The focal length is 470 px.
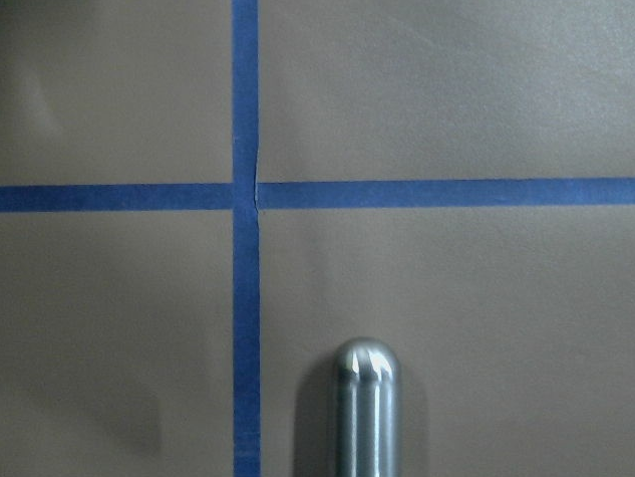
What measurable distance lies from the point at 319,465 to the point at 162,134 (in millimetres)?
132

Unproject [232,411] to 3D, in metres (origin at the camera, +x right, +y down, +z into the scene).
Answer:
(-0.031, 0.062, 0.167)

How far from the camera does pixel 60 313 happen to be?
0.170 m

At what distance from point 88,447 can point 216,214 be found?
0.096 metres

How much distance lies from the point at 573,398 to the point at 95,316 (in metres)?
0.173

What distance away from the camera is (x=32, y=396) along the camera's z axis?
0.169 metres

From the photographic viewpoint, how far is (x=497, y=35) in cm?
16.9

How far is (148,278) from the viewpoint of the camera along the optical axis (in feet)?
0.557

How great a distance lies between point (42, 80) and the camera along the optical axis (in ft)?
0.571

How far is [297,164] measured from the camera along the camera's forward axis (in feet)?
0.557

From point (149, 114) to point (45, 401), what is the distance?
0.111 meters

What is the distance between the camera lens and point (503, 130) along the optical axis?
6.61 inches

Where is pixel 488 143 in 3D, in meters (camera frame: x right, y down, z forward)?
(0.061, -0.034, 0.168)

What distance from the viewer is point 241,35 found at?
0.172 m

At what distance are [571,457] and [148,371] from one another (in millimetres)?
153

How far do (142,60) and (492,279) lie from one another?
0.493 feet

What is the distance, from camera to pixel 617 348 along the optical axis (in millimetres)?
164

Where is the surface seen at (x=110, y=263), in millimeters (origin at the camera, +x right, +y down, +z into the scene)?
(-75, 9, 171)
